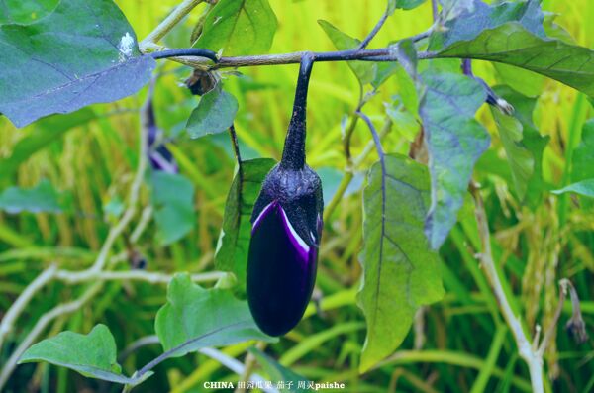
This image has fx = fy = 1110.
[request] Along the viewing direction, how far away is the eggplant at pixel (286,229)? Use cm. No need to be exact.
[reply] About 63 centimeters
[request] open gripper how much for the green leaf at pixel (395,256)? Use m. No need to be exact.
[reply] About 0.05 meters
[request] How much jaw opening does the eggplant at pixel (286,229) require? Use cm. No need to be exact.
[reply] About 4 centimeters
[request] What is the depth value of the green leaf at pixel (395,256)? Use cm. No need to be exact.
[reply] About 72 centimeters
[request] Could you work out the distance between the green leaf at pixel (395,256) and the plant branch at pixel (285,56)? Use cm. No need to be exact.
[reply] About 18 centimeters
